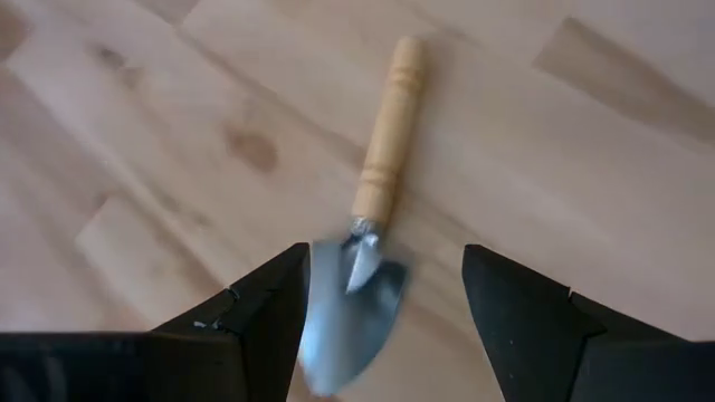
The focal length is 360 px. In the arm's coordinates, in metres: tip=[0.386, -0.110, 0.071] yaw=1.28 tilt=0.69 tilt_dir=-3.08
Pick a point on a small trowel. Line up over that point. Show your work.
Small trowel: at (363, 284)
Going straight down, the gripper lands at: (419, 283)
Gap right in the picture ≈ -0.027 m
Gap up in the picture ≈ 0.000 m
Picture right, in the arm's axes = (cos(yaw), sin(yaw)) = (cos(1.28), sin(1.28)) = (0.287, 0.958)
Picture up, in the arm's axes = (-sin(yaw), cos(yaw)) = (-0.958, 0.287)
Move = gap right × picture right + gap up × picture up = -0.027 × (0.287, 0.958) + 0.000 × (-0.958, 0.287) = (-0.008, -0.026) m
Target = tip + move = (0.386, -0.110) + (-0.008, -0.026) = (0.378, -0.136) m
Length of the move = √((-0.008)² + (-0.026)²) = 0.027 m
Already lined up (within 0.02 m)? 0.027 ≥ 0.02, so no
